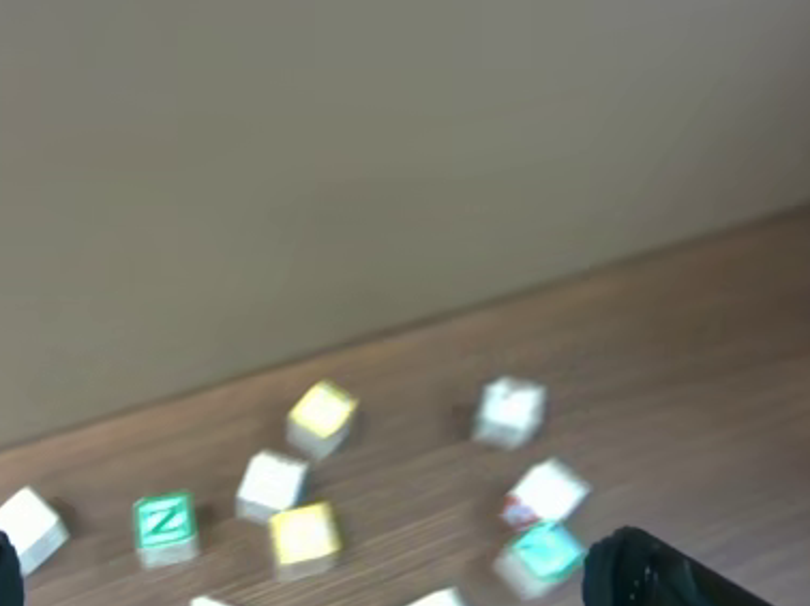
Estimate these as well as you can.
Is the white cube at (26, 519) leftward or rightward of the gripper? Hmm, left.
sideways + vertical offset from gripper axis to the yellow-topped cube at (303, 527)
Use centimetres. Shift 0.7 centimetres left and 20.9 centimetres down.
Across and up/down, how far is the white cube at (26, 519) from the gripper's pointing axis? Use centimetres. It's 16.2 centimetres left and 19.9 centimetres down.
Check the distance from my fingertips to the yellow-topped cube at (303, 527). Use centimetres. It's 31.2 centimetres.
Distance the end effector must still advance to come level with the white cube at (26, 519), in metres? Looks like 0.228 metres.
